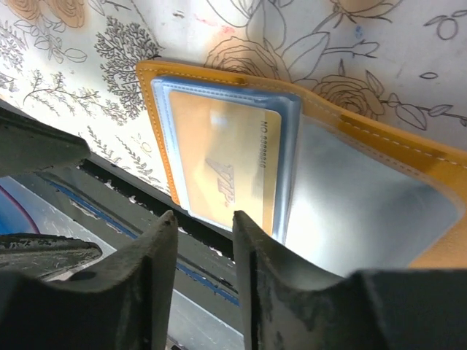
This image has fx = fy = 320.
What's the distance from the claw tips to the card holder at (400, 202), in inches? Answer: 3.2
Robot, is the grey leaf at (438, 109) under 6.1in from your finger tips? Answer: yep
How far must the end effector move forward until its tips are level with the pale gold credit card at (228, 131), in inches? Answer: 1.0
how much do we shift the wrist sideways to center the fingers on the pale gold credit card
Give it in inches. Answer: right by 0.4
